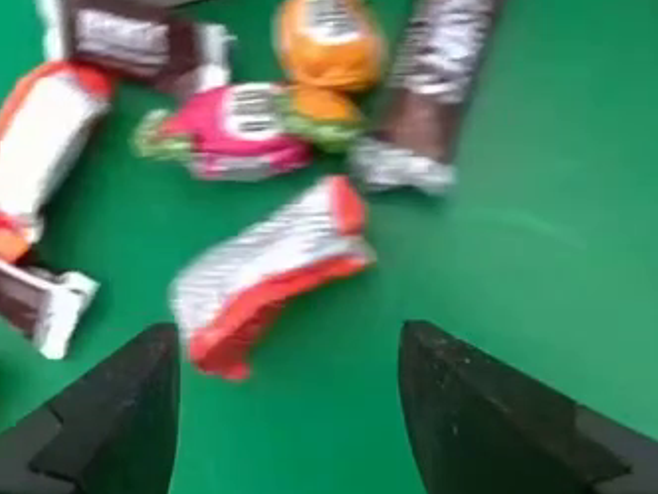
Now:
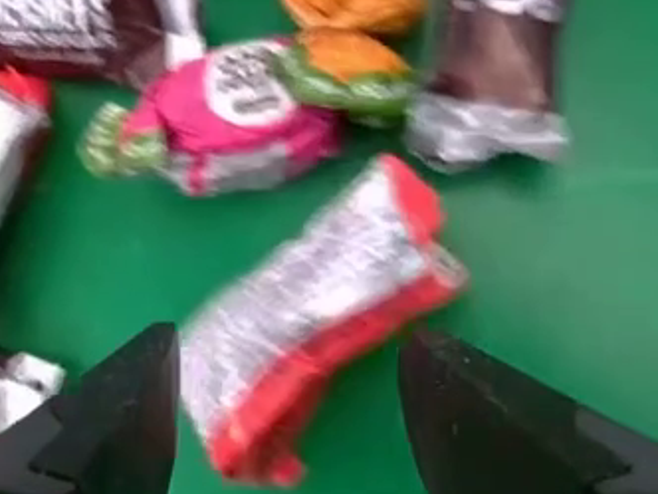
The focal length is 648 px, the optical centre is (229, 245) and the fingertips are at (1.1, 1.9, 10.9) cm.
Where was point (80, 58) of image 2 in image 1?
[139, 69]
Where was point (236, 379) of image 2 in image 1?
[213, 302]
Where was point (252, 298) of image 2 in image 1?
[231, 253]
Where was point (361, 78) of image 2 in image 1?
[326, 121]
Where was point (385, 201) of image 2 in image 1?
[329, 204]
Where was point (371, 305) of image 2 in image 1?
[308, 266]
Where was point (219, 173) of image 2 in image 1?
[223, 167]
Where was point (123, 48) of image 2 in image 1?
[171, 68]
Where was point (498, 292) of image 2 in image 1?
[394, 273]
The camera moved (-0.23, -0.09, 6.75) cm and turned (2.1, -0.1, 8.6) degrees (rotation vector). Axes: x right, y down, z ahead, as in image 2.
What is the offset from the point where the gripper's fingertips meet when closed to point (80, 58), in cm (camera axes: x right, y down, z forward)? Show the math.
Same point in image 1: (139, 69)
Lens distortion: small
With the camera's turn undone = (139, 69) rotated by (-2.1, 0.1, -8.6) degrees = (118, 109)
Shift in y = 109 - 58 = 51 px
Pixels from centre = 109 - 245 = -136 px
Depth = (focal length * move down - pixels from centre * move ahead) / shift = (648 * (-0.09) - (-136) * 6.75) / 51 = (-58.32 - (-918)) / 51 = 859.68 / 51 = 16.9 cm
Right of the camera = (x - centre x) * depth / focal length = (80 - 229) * 16.9 / 648 = -3.9 cm
Down from the camera = (y - centre y) * depth / focal length = (58 - 245) * 16.9 / 648 = -4.9 cm
From the fingertips = (right, down, depth) - fingertips = (-3.9, -4.9, 16.9) - (1.1, 1.9, 10.9) = (-5.0, -6.8, 6.0) cm
If I closed now, would that point be between the fingertips? no
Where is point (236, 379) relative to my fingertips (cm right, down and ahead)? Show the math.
Same point in image 1: (213, 302)
Lens distortion: small
With the camera's turn undone = (213, 302) rotated by (-2.1, 0.1, -8.6) degrees = (225, 328)
Shift in y = 328 - 379 = -51 px
Pixels from centre = 328 - 245 = 83 px
Depth = (focal length * move down - pixels from centre * move ahead) / shift = (648 * (-0.09) - 83 * 6.75) / (-51) = (-58.32 - 560.25) / (-51) = -618.57 / (-51) = 12.1 cm
Right of the camera = (x - centre x) * depth / focal length = (236 - 229) * 12.1 / 648 = 0.1 cm
Down from the camera = (y - centre y) * depth / focal length = (379 - 245) * 12.1 / 648 = 2.5 cm
From the fingertips = (right, down, depth) - fingertips = (0.1, 2.5, 12.1) - (1.1, 1.9, 10.9) = (-1.0, 0.6, 1.2) cm
If I closed now, would that point be between the fingertips? maybe
